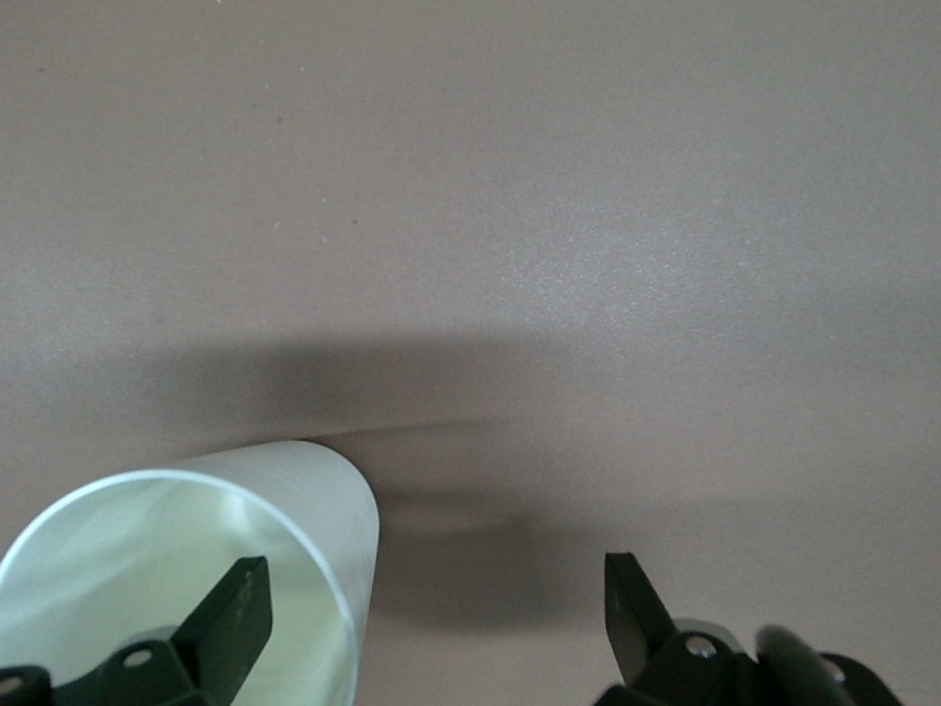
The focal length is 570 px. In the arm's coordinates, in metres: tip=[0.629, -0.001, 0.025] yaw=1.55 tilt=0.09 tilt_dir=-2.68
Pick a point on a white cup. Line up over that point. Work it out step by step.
White cup: at (122, 558)
Where the gripper would land: (444, 529)
Error right in the image ≈ -0.076 m
Error up in the image ≈ 0.010 m (as if seen from straight overhead; perspective puts the point's pixel below the landing spot)
Image right, in the arm's axes = (cos(yaw), sin(yaw)) = (cos(1.55), sin(1.55)) = (0.021, 1.000)
Image up, in the arm's axes = (-sin(yaw), cos(yaw)) = (-1.000, 0.021)
Move = error right × image right + error up × image up = -0.076 × (0.021, 1.000) + 0.010 × (-1.000, 0.021) = (-0.012, -0.076) m
Target = tip + move = (0.629, -0.001) + (-0.012, -0.076) = (0.617, -0.077) m
Length of the move = √((-0.012)² + (-0.076)²) = 0.077 m
Lined up before the move (within 0.02 m)? 0.077 ≥ 0.02, so no
